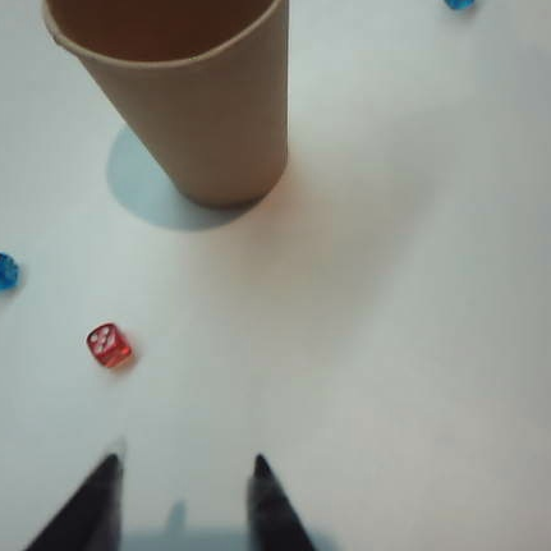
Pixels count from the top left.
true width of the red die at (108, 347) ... 0.013 m.
